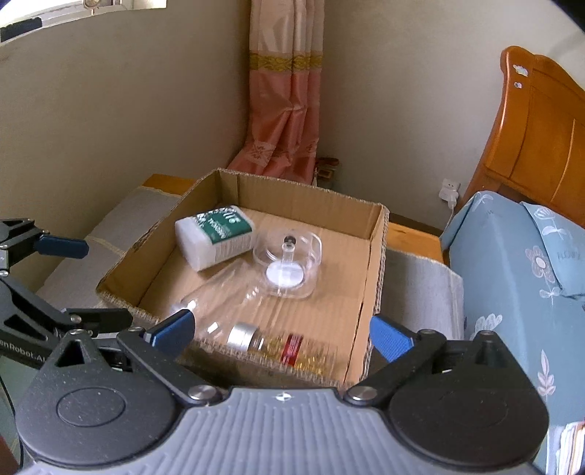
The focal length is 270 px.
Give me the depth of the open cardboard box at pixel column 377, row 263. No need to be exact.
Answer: 27 cm
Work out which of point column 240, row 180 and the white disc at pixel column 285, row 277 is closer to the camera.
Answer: the white disc at pixel column 285, row 277
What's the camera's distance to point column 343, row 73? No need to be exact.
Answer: 90 cm
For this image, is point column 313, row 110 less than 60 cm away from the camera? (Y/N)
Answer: N
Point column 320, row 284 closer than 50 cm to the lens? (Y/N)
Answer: Y
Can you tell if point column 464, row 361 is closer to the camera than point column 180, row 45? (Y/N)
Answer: Y
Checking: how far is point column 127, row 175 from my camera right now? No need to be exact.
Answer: 49 cm
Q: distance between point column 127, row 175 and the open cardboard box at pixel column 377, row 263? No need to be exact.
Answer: 51 cm
